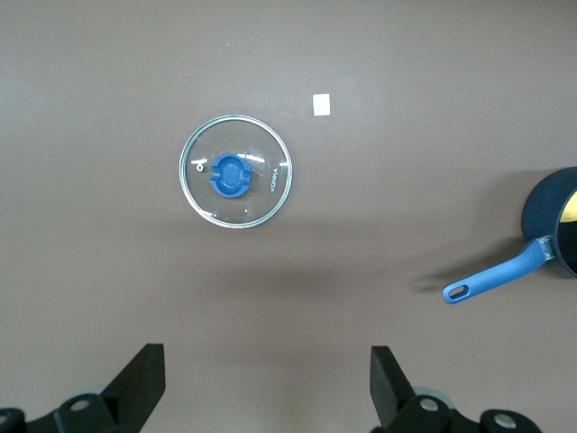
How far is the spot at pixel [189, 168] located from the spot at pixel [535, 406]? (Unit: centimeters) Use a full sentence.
The segment joining the spot at pixel [189, 168] and the spot at pixel [535, 406] has a length of 71.5 centimeters.
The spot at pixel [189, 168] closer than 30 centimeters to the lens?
no
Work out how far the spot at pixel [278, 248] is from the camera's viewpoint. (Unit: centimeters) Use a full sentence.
The picture puts the spot at pixel [278, 248] at a depth of 56.1 centimeters.
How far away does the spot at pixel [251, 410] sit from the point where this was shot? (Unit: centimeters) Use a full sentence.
The depth at the spot at pixel [251, 410] is 61.6 centimeters.
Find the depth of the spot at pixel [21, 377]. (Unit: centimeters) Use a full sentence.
The camera is separated from the spot at pixel [21, 377] by 60.4 centimeters.
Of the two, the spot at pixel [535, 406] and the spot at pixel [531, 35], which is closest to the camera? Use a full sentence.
Between the spot at pixel [535, 406] and the spot at pixel [531, 35], the one closer to the camera is the spot at pixel [531, 35].
